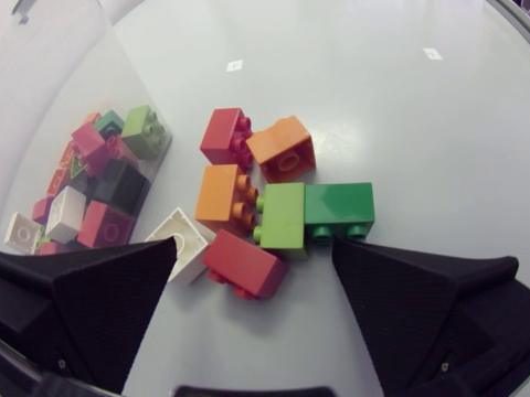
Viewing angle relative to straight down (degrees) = 27
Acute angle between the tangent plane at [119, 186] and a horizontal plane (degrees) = 81
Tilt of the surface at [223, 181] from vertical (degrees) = 88
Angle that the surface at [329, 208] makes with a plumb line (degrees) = 90
